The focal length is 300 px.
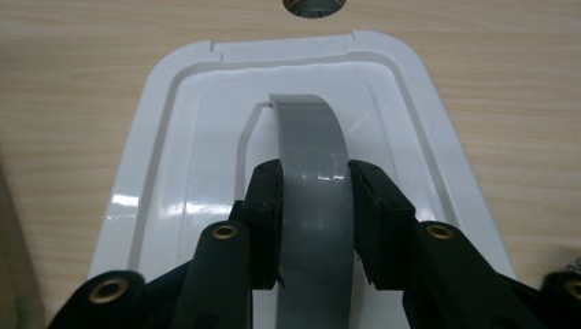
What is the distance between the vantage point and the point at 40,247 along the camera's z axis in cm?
16.0

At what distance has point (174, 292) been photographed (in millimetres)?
64

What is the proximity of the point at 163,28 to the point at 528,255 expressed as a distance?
0.273 meters

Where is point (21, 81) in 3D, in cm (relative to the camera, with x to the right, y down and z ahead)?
(-19.9, -6.1, 21.9)

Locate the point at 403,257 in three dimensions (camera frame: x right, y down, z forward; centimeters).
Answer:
(2.9, 2.4, 7.5)

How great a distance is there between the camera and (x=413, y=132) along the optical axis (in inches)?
6.74

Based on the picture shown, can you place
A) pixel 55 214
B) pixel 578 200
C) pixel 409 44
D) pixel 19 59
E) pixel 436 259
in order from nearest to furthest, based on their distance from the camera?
pixel 436 259 → pixel 578 200 → pixel 55 214 → pixel 409 44 → pixel 19 59

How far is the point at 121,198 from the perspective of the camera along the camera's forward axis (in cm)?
16.8

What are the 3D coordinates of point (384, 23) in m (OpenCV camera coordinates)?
(0.067, -0.100, 0.211)

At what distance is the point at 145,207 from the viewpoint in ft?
0.541

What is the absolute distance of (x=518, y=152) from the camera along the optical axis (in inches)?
6.29

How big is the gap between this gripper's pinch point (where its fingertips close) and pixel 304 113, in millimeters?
32

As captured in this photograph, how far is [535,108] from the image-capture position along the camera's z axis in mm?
170

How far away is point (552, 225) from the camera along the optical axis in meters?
0.142

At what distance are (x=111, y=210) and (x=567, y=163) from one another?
0.246 meters

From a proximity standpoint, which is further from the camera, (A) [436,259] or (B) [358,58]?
(B) [358,58]

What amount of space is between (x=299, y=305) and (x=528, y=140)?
0.519 feet

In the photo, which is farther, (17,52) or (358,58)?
(17,52)

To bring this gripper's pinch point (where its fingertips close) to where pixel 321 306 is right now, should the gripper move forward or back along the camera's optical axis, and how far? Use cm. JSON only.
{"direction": "back", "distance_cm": 2.6}

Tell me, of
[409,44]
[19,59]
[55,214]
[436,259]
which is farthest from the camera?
[19,59]

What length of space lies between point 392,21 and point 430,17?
0.027 metres

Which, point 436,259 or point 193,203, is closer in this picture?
point 436,259

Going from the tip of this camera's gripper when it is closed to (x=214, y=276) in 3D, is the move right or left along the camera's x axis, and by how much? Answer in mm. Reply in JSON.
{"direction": "left", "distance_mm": 23}

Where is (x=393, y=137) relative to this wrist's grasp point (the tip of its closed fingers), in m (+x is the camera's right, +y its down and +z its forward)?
(0.051, -0.022, 0.058)

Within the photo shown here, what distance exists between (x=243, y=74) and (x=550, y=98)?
0.187 m

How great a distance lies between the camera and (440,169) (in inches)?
6.26
